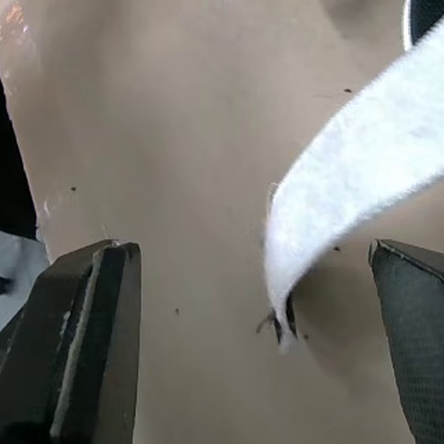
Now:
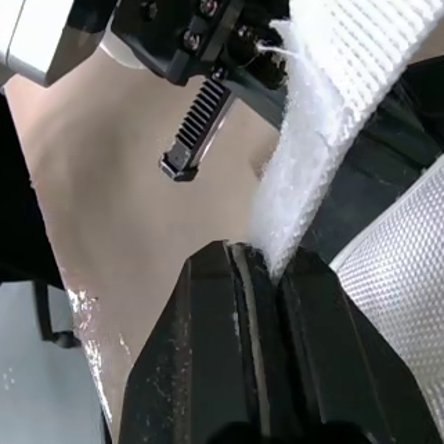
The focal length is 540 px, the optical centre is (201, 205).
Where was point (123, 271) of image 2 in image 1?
[112, 156]
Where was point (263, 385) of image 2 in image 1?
on the gripper
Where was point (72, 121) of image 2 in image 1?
out of view
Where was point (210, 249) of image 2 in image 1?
on the gripper
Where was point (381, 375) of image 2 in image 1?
on the gripper
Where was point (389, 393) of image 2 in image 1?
on the gripper
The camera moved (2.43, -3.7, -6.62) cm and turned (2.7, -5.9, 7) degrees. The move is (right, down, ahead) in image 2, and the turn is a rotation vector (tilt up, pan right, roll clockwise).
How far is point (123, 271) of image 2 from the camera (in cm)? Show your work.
In image 1: (112, 156)
Lens distortion: small
Corrected for the turn = (112, 156) rotated by (-2.7, 5.9, -7) degrees = (165, 190)
Parallax in y = 190 - 271 = -81 px
Pixels from centre = 190 - 205 = -15 px
Depth = (focal length * move down - pixels from centre * move ahead) / parallax = (540 * (-3.7) - (-15) * (-6.62)) / (-81) = (-1998 - 99.3) / (-81) = -2097.3 / (-81) = 25.9 cm
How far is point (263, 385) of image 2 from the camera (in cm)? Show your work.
In image 1: it moves with the camera, so can't triangulate
Estimated depth ~ 6.0 cm
